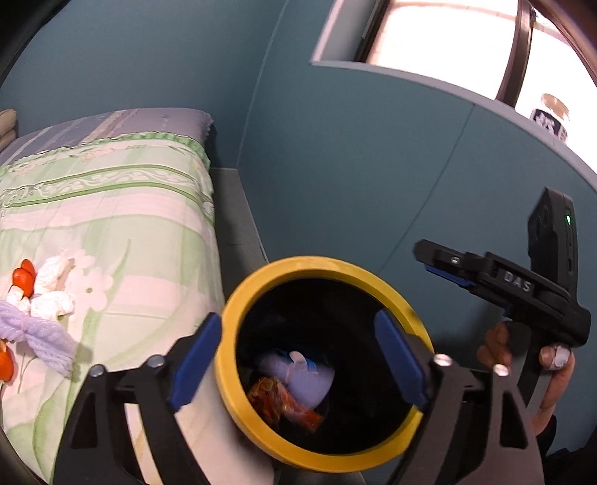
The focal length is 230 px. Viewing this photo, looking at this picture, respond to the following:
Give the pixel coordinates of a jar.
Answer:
(552, 119)

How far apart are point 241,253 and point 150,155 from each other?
0.663 metres

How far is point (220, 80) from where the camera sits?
45.19 inches

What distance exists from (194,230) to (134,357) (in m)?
0.237

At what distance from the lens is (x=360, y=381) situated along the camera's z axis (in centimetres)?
33.9

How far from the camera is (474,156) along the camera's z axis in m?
0.253

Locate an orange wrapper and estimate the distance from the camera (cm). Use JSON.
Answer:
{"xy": [284, 403], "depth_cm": 32.1}

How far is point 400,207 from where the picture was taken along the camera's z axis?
40.7cm

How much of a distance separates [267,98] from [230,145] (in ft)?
1.875

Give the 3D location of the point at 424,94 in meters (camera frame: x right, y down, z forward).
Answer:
(0.238, -0.301, 0.308)

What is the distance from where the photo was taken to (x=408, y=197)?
0.388 metres

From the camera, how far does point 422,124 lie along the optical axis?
0.329 m

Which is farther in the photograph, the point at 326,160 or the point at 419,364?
the point at 326,160

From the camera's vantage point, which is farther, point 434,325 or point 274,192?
point 274,192

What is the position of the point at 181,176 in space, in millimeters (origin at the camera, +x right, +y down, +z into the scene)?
(-259, -170, 439)

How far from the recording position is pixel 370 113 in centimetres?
44.4

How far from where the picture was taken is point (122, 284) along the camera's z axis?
0.212m

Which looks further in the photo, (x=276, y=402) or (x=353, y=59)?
(x=353, y=59)

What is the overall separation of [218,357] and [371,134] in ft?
1.677
